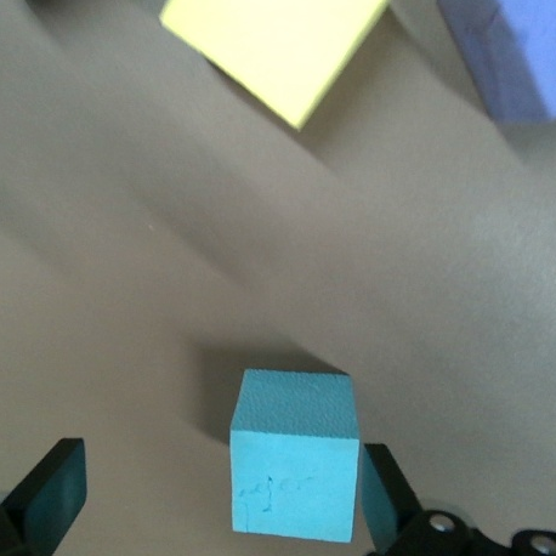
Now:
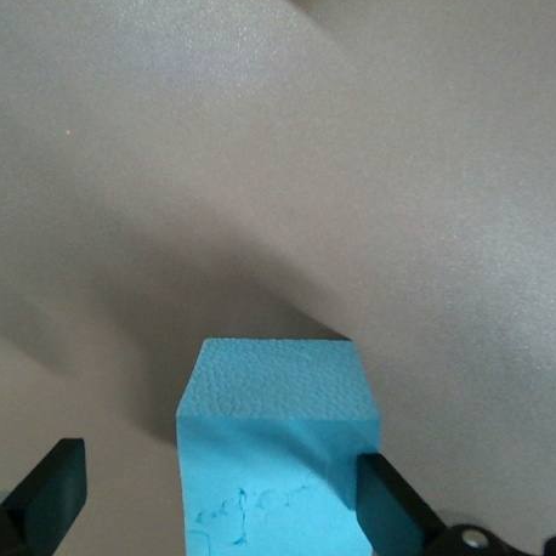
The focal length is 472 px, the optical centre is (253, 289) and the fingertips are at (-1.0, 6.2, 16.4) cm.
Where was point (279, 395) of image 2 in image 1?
[296, 418]
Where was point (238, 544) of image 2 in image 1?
[266, 511]
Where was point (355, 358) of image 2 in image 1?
[349, 391]
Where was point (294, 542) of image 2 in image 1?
[303, 511]
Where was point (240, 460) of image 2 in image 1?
[269, 458]
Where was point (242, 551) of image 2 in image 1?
[269, 516]
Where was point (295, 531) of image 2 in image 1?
[304, 504]
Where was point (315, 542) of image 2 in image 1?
[316, 512]
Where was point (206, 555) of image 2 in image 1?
[245, 517]
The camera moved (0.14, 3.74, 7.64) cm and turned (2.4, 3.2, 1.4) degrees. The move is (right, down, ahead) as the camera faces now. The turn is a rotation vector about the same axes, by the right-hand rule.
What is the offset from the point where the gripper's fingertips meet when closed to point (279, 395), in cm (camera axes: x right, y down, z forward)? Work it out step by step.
Same point in image 1: (296, 418)
Lens distortion: small
Without the rotation = (296, 418) rotated by (-2.4, -3.2, -1.4) degrees = (273, 438)
Disparity in y = 438 - 395 = 43 px
Pixels from centre = 438 - 289 = 149 px
Depth = (focal length * move down - pixels from centre * move ahead) / disparity = (472 * 3.74 - 149 * 7.64) / 43 = (1765.28 - 1138.36) / 43 = 626.92 / 43 = 14.6 cm
Right of the camera = (x - centre x) * depth / focal length = (279 - 253) * 14.6 / 472 = 0.8 cm
Down from the camera = (y - centre y) * depth / focal length = (395 - 289) * 14.6 / 472 = 3.3 cm
From the fingertips = (right, down, depth) - fingertips = (0.8, 3.3, 14.6) - (-1.0, 6.2, 16.4) = (1.8, -2.9, -1.8) cm
Would closing now pinch that exact spot? no
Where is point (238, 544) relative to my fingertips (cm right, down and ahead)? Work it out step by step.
Same point in image 1: (266, 511)
Lens distortion: small
Without the rotation = (266, 511) rotated by (-2.4, -3.2, -1.4) degrees = (245, 536)
Disparity in y = 536 - 544 = -8 px, too small to triangulate
Depth by eye ~ 14.7 cm
Right of the camera = (x - centre x) * depth / focal length = (238 - 253) * 14.7 / 472 = -0.5 cm
Down from the camera = (y - centre y) * depth / focal length = (544 - 289) * 14.7 / 472 = 7.9 cm
From the fingertips = (right, down, depth) - fingertips = (-0.5, 7.9, 14.7) - (-1.0, 6.2, 16.4) = (0.5, 1.7, -1.7) cm
Would closing now pinch that exact spot? maybe
